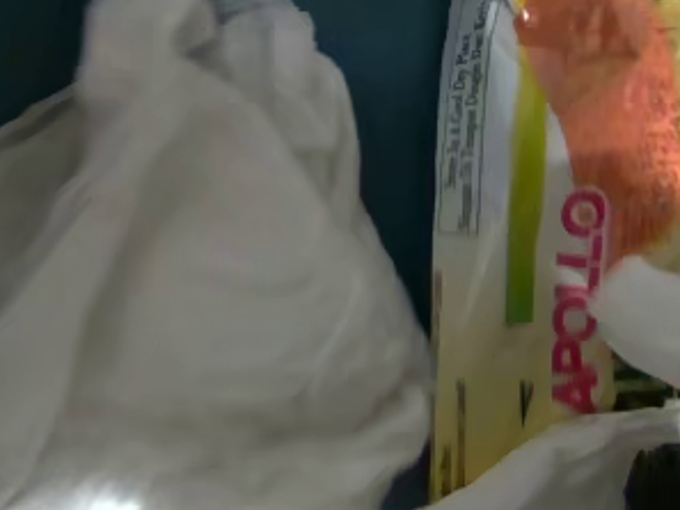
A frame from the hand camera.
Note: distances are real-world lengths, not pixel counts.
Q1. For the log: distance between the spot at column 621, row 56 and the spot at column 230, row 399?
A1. Approximately 66 mm.

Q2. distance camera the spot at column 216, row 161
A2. Approximately 90 mm.

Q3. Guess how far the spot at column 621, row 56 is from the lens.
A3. Approximately 97 mm.

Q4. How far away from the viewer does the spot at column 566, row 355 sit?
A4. Approximately 100 mm.

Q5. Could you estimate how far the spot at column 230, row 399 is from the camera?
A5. Approximately 95 mm.

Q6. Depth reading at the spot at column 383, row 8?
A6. Approximately 106 mm.

